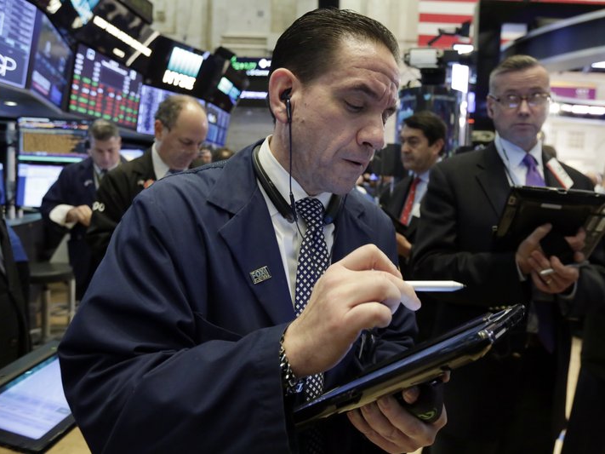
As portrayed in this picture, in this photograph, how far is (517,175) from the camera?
229 centimetres

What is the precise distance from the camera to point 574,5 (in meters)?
5.09

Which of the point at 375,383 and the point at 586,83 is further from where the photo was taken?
the point at 586,83

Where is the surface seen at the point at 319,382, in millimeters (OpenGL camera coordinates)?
(34, -307, -1108)

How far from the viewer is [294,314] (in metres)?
1.10

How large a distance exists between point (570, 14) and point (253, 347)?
534cm

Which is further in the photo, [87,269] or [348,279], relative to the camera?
[87,269]

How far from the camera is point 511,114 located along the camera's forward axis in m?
2.26

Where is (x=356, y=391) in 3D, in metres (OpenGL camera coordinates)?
(0.08, -0.24, -0.83)

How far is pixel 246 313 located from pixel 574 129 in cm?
1417

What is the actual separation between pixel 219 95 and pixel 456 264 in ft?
23.6

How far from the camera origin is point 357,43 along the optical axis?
44.5 inches

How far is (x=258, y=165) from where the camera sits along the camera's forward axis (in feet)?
4.04

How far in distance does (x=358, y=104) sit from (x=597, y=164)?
1422cm

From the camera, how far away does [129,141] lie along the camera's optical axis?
856 cm

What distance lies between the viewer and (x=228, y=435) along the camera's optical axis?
33.6 inches

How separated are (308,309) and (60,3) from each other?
4.52 m

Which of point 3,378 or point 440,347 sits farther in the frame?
point 3,378

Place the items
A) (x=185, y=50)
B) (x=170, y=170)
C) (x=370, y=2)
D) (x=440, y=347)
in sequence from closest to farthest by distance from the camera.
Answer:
(x=440, y=347) → (x=170, y=170) → (x=185, y=50) → (x=370, y=2)

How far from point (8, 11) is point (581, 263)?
3.75m

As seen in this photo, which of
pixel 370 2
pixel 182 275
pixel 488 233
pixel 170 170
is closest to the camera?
pixel 182 275

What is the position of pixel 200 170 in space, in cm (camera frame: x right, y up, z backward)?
(-23, 12, -123)

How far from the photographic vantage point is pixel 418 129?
3.93 m
